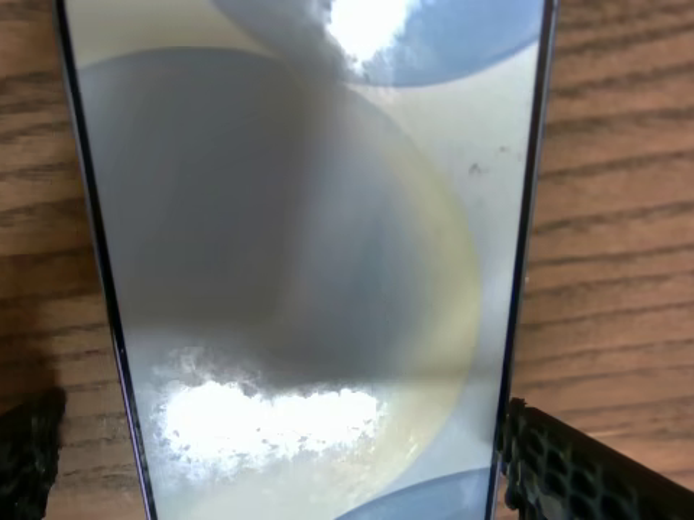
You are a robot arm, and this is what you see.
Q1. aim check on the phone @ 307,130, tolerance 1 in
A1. no

